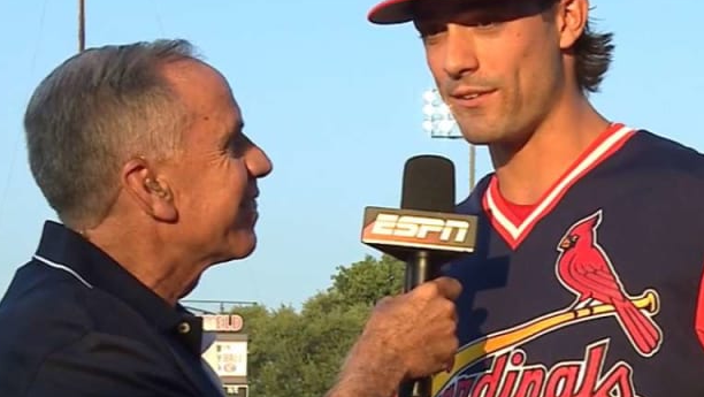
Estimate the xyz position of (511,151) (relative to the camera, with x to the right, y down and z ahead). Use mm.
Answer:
(377, -112, 3527)

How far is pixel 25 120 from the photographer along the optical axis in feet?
11.6

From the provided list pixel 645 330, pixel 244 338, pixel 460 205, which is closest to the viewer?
pixel 645 330

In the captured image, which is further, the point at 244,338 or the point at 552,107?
the point at 244,338

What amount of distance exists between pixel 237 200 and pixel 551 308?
2.75 ft

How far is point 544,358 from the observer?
314 cm

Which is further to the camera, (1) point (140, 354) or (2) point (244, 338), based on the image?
(2) point (244, 338)

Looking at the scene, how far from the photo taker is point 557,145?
3465mm

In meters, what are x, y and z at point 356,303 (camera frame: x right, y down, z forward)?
(0.19, 4.96, 70.85)

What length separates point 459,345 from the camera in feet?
11.2

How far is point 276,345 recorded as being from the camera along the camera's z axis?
6155 cm

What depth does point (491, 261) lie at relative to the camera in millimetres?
3421

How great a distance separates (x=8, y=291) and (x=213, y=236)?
496mm

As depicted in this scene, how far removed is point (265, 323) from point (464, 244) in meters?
60.8

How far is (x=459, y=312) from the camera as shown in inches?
137

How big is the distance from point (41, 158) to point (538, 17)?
46.7 inches

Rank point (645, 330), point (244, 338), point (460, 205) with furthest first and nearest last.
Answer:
point (244, 338)
point (460, 205)
point (645, 330)

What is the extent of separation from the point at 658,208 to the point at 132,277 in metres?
1.21

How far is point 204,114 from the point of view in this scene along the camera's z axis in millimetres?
3499

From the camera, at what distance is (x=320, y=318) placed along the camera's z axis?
2520 inches

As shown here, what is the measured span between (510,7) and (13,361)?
134 cm

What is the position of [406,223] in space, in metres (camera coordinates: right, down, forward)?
(0.12, 0.06, 3.34)
